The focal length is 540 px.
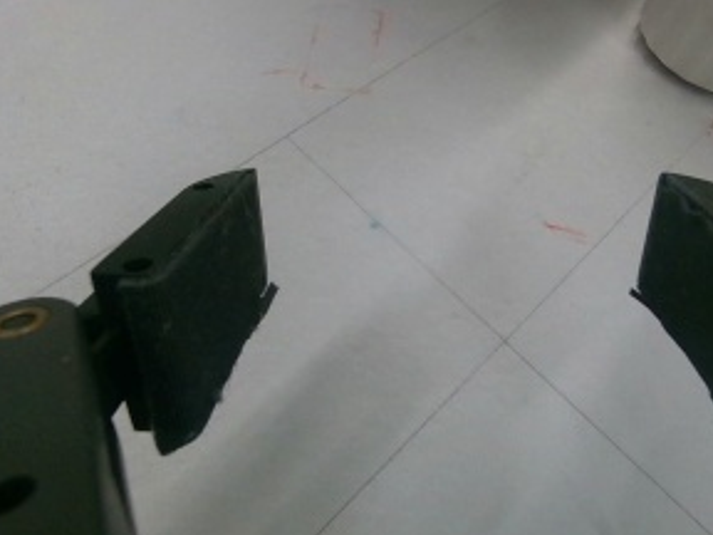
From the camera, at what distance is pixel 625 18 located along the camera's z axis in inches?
7.95

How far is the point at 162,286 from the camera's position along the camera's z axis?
77 millimetres

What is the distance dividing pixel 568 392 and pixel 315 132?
10.9 centimetres

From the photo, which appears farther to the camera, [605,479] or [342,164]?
[342,164]

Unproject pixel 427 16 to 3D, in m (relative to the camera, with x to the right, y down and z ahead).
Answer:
(0.027, -0.095, 0.200)

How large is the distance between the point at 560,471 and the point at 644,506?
0.85 inches

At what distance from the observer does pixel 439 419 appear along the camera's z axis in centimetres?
13.3

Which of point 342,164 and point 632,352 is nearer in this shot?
point 632,352

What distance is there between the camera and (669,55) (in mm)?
180

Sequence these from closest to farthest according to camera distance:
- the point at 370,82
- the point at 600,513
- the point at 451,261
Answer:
the point at 600,513
the point at 451,261
the point at 370,82

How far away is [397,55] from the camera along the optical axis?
191mm

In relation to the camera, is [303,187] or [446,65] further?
[446,65]

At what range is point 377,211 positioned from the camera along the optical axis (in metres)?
0.16

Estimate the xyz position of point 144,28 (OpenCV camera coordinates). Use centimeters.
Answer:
(-7.3, -8.4, 19.5)

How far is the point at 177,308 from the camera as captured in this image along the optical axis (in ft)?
0.26

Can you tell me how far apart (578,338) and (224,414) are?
3.71 inches

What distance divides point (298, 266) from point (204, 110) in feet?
0.21

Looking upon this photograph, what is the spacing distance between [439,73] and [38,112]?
12.9cm

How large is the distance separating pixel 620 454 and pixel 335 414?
7.2 cm

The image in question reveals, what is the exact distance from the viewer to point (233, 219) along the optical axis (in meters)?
0.10

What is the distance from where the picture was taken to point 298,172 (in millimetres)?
168

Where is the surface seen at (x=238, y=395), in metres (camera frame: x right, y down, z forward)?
(-0.028, 0.031, 0.137)

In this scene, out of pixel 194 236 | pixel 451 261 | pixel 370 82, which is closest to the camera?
pixel 194 236
